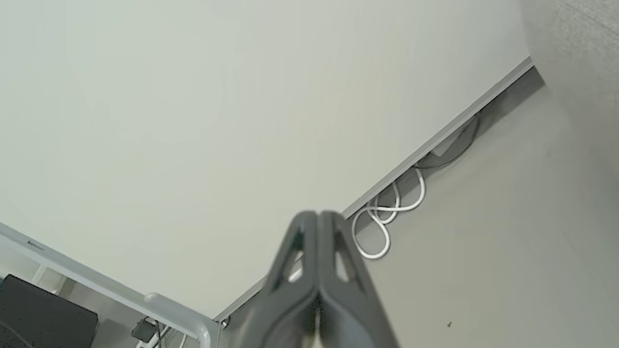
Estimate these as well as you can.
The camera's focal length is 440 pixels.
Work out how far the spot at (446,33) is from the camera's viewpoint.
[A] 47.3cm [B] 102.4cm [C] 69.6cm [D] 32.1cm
C
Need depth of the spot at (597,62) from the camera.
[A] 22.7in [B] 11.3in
B
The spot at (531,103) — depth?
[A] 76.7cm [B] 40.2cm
A
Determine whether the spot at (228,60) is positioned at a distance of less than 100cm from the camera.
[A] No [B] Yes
B
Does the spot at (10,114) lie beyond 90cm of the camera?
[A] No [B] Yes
A
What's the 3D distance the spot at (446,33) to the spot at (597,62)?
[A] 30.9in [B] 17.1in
B
